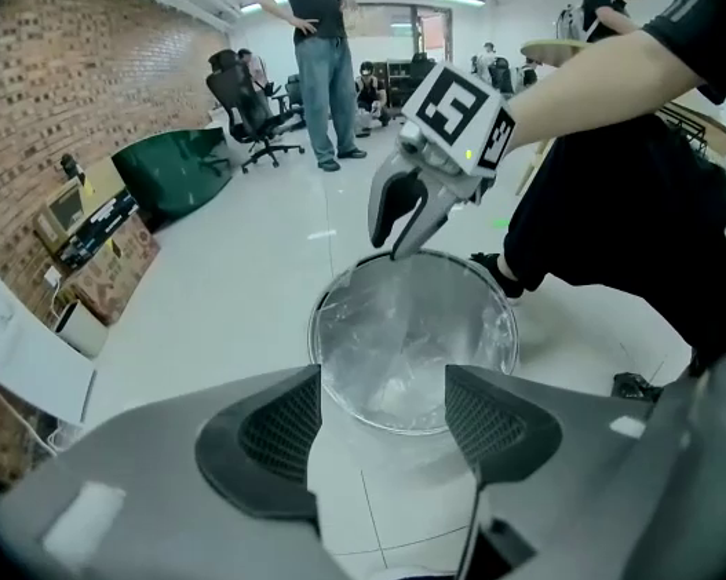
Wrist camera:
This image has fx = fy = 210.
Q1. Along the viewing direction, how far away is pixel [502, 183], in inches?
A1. 40.2 inches.

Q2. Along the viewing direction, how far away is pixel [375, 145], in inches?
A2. 69.7 inches.

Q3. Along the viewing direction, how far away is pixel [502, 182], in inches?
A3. 40.7 inches.

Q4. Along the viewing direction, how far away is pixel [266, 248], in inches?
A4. 34.5 inches.

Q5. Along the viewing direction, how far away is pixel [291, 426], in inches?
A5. 2.8 inches.

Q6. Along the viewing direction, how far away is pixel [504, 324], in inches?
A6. 9.0 inches.

